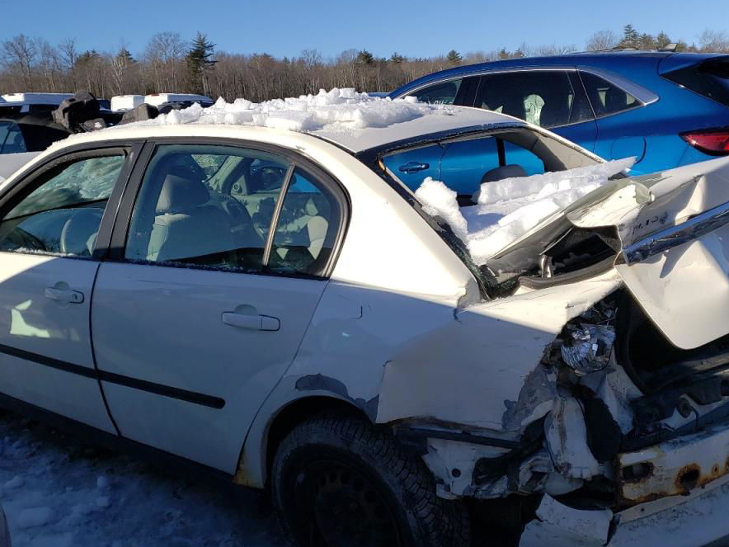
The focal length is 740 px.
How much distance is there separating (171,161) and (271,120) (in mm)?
455

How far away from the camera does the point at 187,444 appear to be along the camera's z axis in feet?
9.27

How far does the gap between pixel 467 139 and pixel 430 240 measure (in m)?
1.02

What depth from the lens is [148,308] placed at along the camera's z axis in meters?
2.78

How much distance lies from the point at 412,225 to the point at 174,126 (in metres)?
1.24

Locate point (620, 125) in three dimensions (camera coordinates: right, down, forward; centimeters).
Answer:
(179, -103, 529)

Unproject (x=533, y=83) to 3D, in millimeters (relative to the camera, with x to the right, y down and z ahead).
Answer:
(1319, -1474, 5884)

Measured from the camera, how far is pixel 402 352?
7.00 feet

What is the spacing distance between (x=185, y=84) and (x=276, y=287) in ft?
140

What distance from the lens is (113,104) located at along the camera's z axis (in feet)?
50.7

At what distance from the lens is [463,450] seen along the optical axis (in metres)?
2.12

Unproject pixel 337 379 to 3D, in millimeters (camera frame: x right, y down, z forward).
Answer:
(-83, 329, 2279)

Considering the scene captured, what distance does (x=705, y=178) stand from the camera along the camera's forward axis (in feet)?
7.19

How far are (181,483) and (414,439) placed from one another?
161cm

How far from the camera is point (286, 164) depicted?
2672 mm

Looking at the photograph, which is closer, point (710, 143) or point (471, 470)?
point (471, 470)

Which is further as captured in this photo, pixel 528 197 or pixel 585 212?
pixel 528 197

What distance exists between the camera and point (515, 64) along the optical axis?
20.0 ft

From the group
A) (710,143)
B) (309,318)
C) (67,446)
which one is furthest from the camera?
(710,143)

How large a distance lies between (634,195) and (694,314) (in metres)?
0.38

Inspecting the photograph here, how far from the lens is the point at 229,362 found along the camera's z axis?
2.57m

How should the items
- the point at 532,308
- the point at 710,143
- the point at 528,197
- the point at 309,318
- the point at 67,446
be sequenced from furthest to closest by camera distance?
the point at 710,143 > the point at 67,446 > the point at 528,197 > the point at 309,318 > the point at 532,308

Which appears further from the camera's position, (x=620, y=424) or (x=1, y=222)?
(x=1, y=222)
